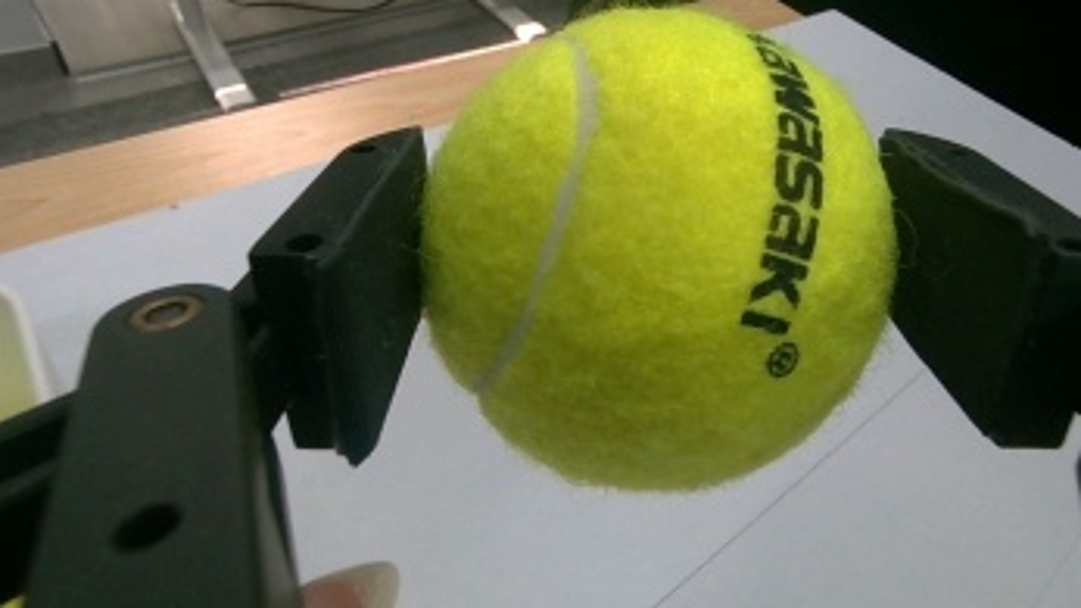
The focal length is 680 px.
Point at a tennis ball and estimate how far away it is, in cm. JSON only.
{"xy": [658, 238], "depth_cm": 6.5}
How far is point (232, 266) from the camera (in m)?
0.334
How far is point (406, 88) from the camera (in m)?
0.507
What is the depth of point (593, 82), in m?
0.069
